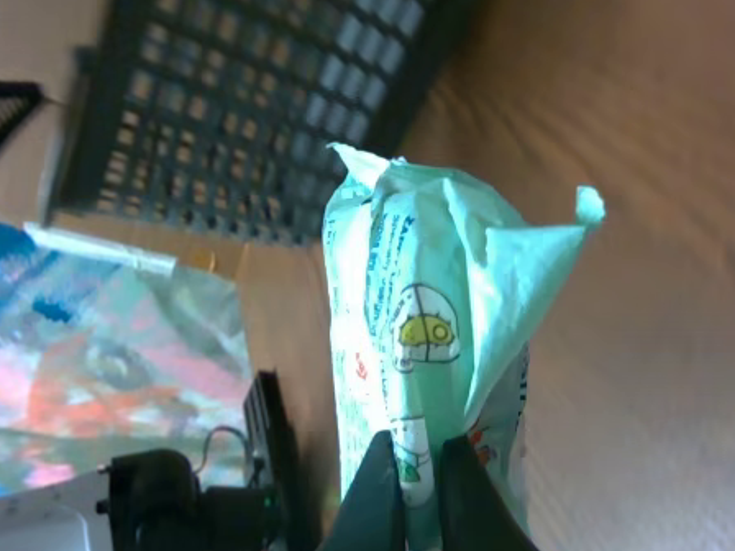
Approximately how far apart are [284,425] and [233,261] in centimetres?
47.8

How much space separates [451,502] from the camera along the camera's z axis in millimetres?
66

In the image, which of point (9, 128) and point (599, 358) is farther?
point (9, 128)

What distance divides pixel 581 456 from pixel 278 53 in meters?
0.375

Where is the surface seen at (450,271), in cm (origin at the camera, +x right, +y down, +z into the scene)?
(1.3, -0.1, 8.3)

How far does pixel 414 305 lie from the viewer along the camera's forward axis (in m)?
0.079

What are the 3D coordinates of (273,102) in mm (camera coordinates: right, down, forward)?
(-80, -149, 467)

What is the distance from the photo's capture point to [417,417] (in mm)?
78

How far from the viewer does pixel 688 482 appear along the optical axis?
0.215m

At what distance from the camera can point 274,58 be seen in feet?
1.459

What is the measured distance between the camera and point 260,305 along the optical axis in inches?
32.71

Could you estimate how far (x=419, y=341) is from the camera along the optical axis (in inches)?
3.10

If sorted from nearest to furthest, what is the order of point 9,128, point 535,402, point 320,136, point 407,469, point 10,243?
point 407,469, point 535,402, point 9,128, point 320,136, point 10,243

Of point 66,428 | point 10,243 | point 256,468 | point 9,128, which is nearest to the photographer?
point 9,128

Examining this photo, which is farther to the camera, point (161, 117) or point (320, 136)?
point (320, 136)

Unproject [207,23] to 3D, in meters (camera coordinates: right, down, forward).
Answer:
(-0.120, -0.191, 0.412)

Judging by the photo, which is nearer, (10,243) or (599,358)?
(599,358)

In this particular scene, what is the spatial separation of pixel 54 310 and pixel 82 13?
500mm

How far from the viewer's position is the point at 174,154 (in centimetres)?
46.6

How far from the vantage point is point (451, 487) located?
0.069 meters

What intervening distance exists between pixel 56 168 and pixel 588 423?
43.1 centimetres

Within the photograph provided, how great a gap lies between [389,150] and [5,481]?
43.26 inches

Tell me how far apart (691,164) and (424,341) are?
236 mm
